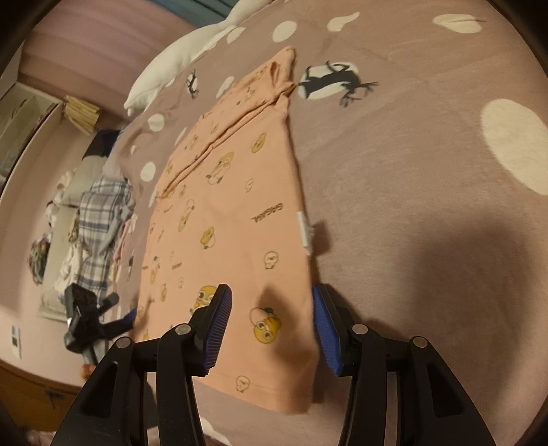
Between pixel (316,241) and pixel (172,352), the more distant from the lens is pixel (316,241).
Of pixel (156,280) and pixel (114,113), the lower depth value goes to pixel (156,280).
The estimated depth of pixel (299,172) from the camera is 151mm.
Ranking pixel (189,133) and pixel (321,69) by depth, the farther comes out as pixel (189,133).
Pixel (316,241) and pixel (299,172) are 58mm apart.
